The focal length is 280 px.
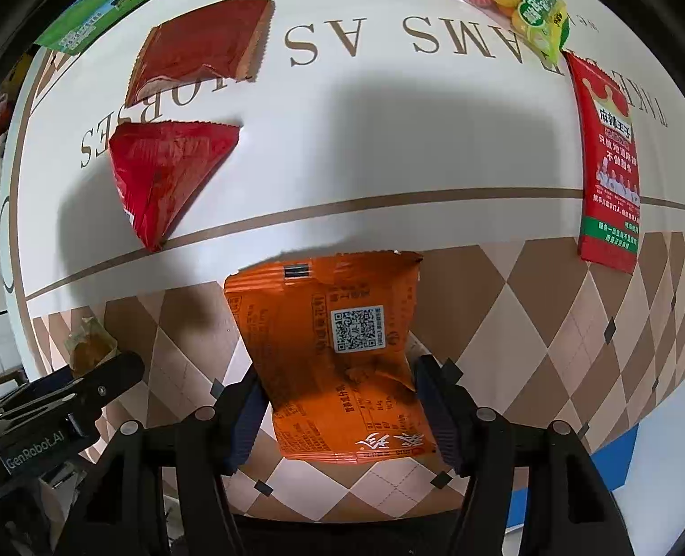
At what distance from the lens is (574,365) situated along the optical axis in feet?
0.407

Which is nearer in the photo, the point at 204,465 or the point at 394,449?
the point at 204,465

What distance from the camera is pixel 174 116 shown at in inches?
4.40

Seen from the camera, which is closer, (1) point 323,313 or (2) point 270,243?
(1) point 323,313

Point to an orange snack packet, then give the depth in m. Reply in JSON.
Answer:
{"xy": [327, 307], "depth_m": 0.098}

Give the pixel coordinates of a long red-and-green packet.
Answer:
(609, 163)

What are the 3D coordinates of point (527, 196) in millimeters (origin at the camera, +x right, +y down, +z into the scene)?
(90, -41, 109)

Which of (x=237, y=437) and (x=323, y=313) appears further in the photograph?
(x=323, y=313)

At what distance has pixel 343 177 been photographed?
4.48 inches

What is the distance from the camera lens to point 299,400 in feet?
0.330

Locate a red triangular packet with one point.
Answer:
(166, 171)

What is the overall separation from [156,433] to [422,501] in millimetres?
186

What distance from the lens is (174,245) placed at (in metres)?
0.125

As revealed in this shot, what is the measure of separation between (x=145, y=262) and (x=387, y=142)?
14.1 centimetres

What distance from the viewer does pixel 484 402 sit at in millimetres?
131

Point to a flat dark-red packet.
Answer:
[198,47]

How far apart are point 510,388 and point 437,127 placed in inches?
5.65

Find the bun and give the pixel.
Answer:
(88,342)

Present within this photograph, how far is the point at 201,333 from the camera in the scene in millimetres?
133

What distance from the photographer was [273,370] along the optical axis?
98mm

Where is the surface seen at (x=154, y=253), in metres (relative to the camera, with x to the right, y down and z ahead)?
(-0.103, -0.014, 0.126)
